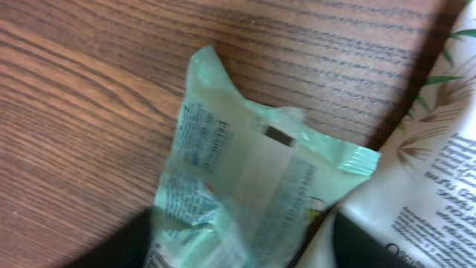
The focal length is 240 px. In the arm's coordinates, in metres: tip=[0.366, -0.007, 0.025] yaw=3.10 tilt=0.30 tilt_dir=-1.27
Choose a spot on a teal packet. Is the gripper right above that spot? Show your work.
Teal packet: at (256, 173)
Spot straight below the gripper: (236, 220)
Error right in the image ≈ 0.007 m
Error up in the image ≈ 0.020 m
Image right, in the arm's axes = (cos(yaw), sin(yaw)) = (cos(3.10), sin(3.10)) = (-0.999, 0.042)
Image up, in the arm's axes = (-sin(yaw), cos(yaw)) = (-0.042, -0.999)
Move = error right × image right + error up × image up = 0.007 × (-0.999, 0.042) + 0.020 × (-0.042, -0.999) = (-0.008, -0.020) m
New position = tip + move = (0.366, -0.007) + (-0.008, -0.020) = (0.358, -0.027) m
Distance to move = √((-0.008)² + (-0.020)²) = 0.022 m
Lined up (within 0.02 m)? 0.022 ≥ 0.02, so no
